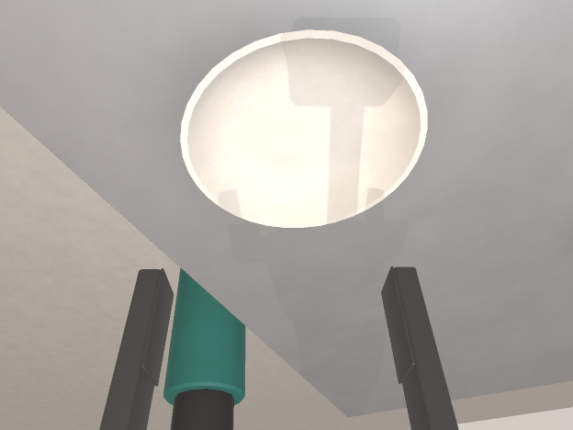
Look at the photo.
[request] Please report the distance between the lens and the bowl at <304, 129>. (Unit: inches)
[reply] About 7.9 in.
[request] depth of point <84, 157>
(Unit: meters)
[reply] About 0.211 m.
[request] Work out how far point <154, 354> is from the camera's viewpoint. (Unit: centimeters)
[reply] Depth: 10.7 cm.
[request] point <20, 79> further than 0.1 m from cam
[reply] yes
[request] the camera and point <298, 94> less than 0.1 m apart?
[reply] no
